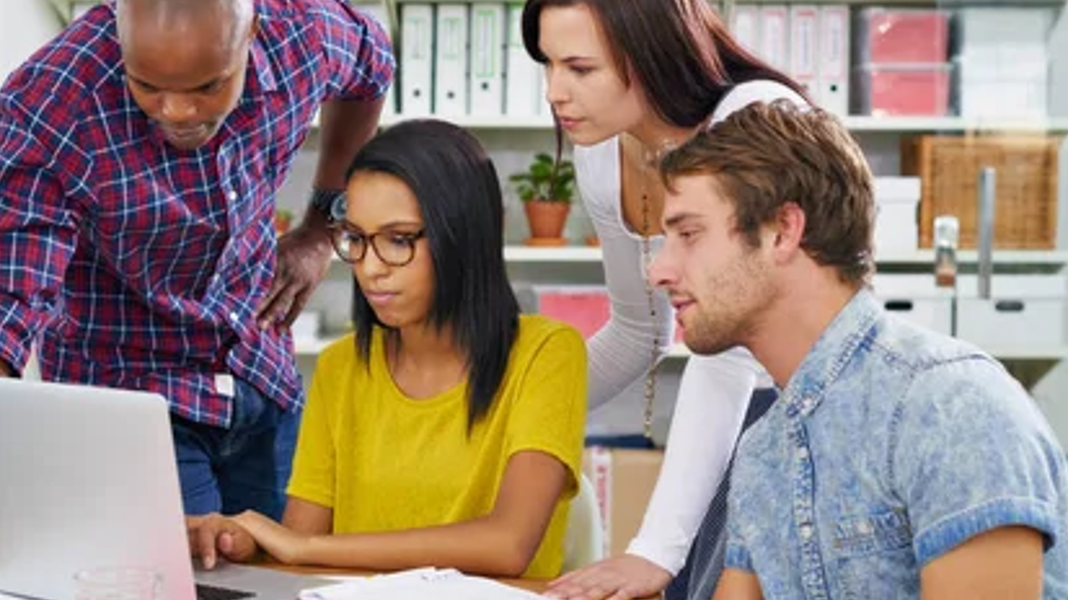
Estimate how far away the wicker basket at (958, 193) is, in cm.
344.1
